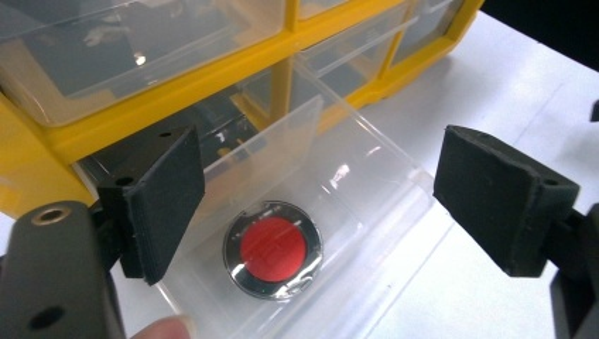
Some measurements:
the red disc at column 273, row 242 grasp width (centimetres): 4.2
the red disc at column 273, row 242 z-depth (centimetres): 19.8
